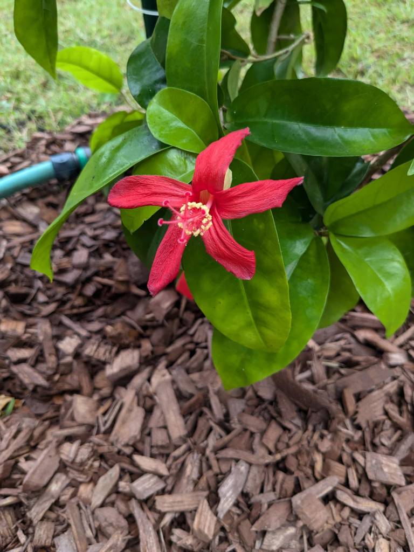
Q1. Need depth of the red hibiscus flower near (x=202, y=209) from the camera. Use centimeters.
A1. Close to 26.2 centimeters.

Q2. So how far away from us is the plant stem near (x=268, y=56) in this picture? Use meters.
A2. The plant stem near (x=268, y=56) sits about 0.347 meters away.

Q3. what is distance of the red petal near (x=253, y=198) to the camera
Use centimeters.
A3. Its depth is about 24.8 centimeters.

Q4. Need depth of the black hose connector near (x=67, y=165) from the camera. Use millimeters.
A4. Approximately 528 millimeters.

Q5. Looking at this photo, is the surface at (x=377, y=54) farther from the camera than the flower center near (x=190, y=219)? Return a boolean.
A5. true

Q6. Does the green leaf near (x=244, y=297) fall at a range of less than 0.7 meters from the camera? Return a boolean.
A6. true

